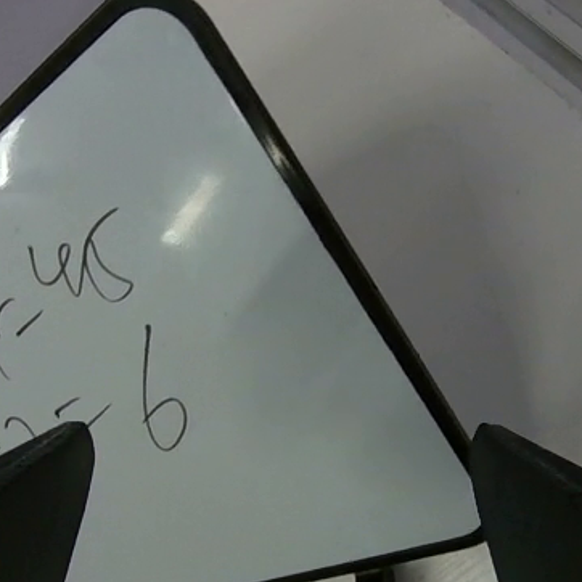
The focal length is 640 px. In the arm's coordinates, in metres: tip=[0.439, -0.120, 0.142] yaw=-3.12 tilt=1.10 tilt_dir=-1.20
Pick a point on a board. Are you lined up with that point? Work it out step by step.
Board: pixel (126, 262)
Where the gripper would land if lowered vertically: (391, 428)
Offset right in the picture ~ -0.071 m
Offset up in the picture ~ 0.055 m
Picture right, in the arm's axes = (cos(yaw), sin(yaw)) = (cos(-3.12), sin(-3.12)) = (-1.000, -0.022)
Picture up, in the arm's axes = (-sin(yaw), cos(yaw)) = (0.022, -1.000)
Move = offset right * picture right + offset up * picture up = -0.071 * (-1.000, -0.022) + 0.055 * (0.022, -1.000) = (0.072, -0.053) m
Goal = tip + move = (0.439, -0.120) + (0.072, -0.053) = (0.511, -0.173) m
Distance to move = sqrt(0.072**2 + (-0.053)**2) = 0.089 m
Lined up (within 0.02 m)? 0.089 >= 0.02, so no
